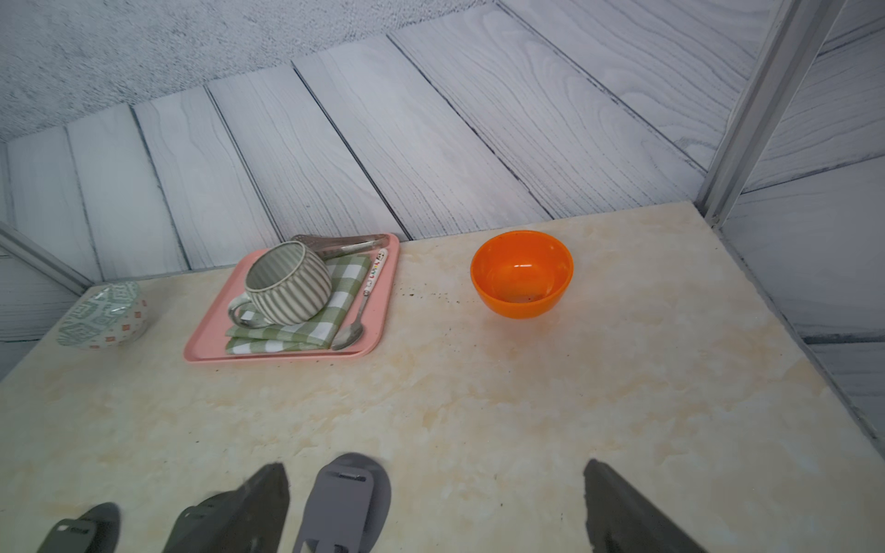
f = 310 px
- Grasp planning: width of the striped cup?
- I'd put it at 12.8 centimetres.
